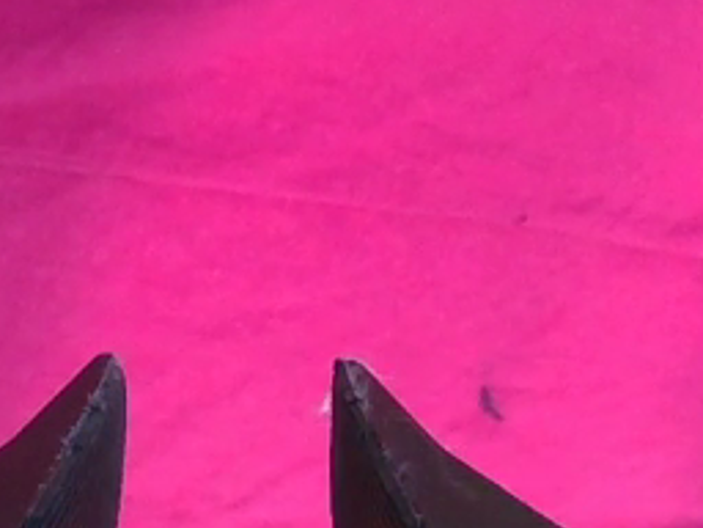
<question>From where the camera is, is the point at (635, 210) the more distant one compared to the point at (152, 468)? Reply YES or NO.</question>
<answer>YES</answer>
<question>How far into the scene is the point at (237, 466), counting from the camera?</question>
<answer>324 mm</answer>
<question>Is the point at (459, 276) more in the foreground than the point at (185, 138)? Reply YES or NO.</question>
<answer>NO</answer>
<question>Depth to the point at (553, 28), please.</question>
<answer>303 mm</answer>
